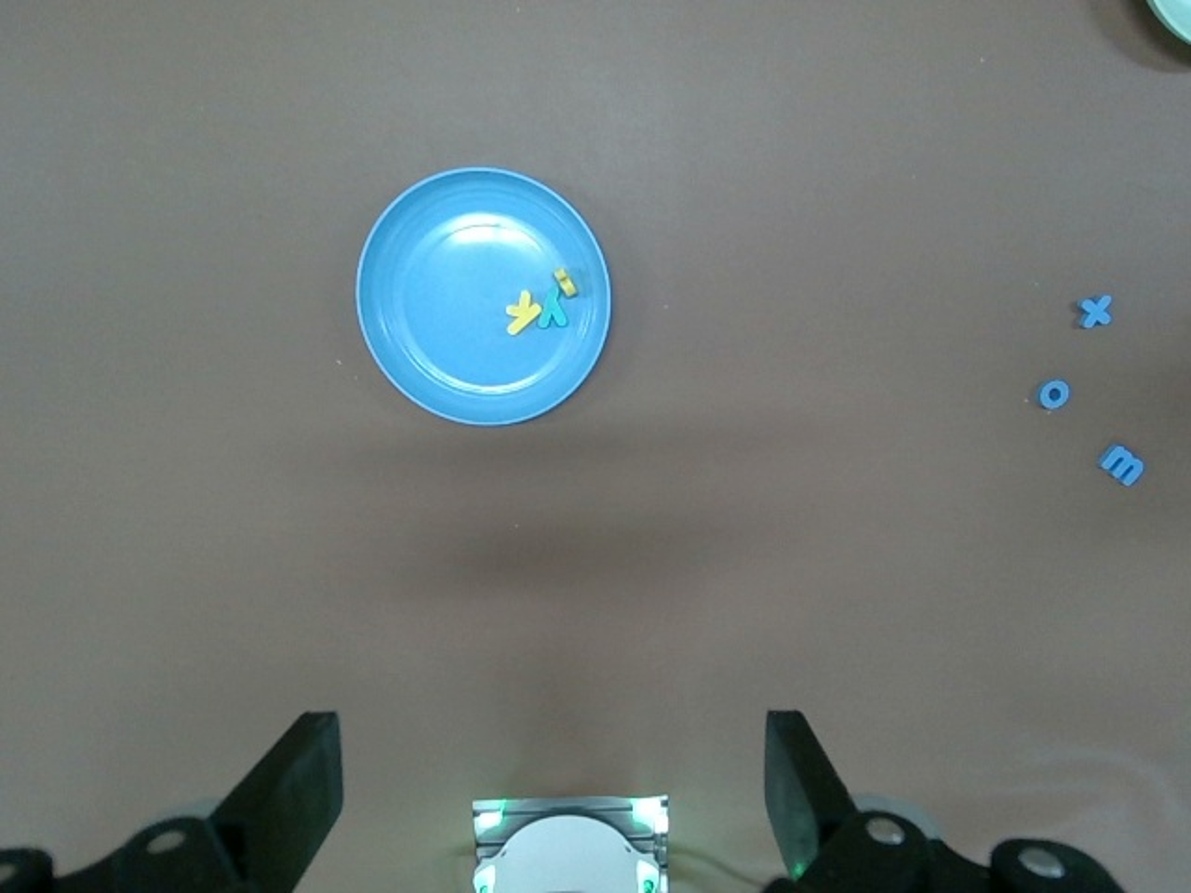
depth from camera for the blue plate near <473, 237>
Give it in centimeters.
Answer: It's about 56.8 cm away.
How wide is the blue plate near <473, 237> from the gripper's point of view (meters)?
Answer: Maybe 0.197 m.
